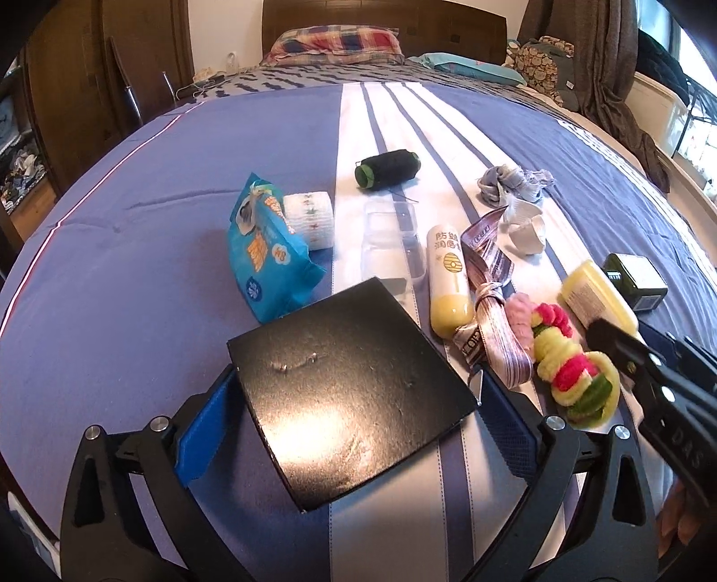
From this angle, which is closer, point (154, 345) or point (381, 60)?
point (154, 345)

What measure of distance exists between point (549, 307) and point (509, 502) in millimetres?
88

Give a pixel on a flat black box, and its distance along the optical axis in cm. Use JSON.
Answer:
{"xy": [345, 394], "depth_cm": 8.9}

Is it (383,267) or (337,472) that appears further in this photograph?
(383,267)

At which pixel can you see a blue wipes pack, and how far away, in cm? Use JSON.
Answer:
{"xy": [265, 259], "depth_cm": 11.8}

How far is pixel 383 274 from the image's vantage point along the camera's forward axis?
14.8 centimetres

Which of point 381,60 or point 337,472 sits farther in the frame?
point 381,60

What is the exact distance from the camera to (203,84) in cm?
106.2

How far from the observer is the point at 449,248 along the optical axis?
13.7cm

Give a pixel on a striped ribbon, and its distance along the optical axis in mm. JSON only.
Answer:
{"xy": [488, 286], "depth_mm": 121}

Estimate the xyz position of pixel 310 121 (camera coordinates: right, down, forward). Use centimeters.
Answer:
(-6.6, -23.1, 32.6)

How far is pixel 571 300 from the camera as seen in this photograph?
120 mm

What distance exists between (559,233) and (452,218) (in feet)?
0.31

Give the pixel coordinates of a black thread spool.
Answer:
[387,170]

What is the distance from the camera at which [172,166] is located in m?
0.26

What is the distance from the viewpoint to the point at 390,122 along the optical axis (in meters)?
0.32

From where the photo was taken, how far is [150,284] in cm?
14.2

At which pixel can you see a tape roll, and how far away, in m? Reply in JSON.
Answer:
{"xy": [311, 220], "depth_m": 0.137}

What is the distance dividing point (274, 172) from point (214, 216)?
0.07 meters

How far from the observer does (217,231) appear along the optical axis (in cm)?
17.2

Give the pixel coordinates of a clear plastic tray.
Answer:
(390,241)

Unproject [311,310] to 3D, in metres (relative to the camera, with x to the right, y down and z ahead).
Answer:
(-0.019, 0.008, 0.110)

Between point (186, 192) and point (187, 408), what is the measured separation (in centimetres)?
21.7
